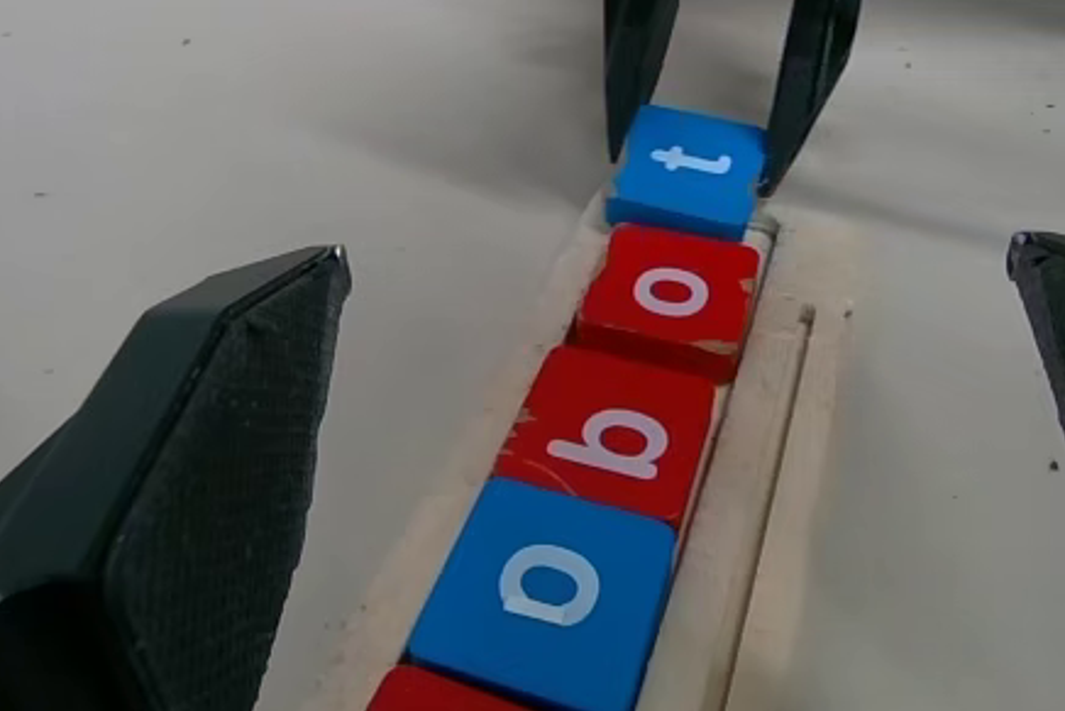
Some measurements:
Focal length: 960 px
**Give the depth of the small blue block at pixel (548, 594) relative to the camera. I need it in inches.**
5.2 inches

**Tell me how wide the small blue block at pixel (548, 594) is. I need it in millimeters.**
31 millimeters

